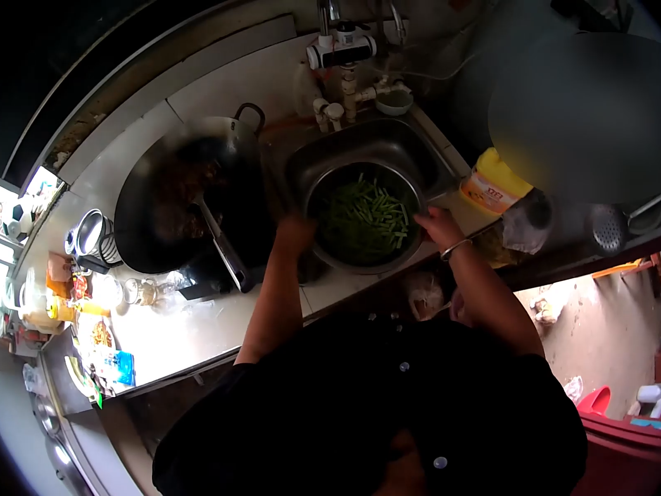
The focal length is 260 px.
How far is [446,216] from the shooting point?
44.7cm

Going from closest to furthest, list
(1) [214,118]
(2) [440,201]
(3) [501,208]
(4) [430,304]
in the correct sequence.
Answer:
(1) [214,118] < (3) [501,208] < (2) [440,201] < (4) [430,304]

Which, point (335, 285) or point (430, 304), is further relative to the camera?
point (430, 304)

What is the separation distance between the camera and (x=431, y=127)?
735 millimetres

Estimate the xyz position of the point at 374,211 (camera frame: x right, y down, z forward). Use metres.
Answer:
(0.098, -0.082, 0.557)

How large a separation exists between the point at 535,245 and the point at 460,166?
0.37 m

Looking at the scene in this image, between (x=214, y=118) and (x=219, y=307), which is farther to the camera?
(x=219, y=307)

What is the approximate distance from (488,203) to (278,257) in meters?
0.54

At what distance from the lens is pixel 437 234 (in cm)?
42.5

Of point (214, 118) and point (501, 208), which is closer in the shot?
point (214, 118)

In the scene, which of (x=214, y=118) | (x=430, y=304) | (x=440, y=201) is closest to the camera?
(x=214, y=118)

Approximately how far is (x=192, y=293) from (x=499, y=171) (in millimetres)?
806

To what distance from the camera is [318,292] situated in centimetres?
61.4

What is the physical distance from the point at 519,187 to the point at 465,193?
0.539ft

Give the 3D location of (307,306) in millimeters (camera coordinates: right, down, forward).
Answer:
(-56, 142, 607)

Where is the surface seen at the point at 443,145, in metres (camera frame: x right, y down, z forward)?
(0.357, -0.334, 0.715)

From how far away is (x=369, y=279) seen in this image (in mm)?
622

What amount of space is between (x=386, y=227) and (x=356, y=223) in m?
0.07

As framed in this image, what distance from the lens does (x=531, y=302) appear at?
126.8 centimetres

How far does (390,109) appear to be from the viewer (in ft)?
2.35

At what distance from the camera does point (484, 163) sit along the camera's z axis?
48.7 centimetres

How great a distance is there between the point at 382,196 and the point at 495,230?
430mm

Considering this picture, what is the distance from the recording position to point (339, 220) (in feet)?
1.82
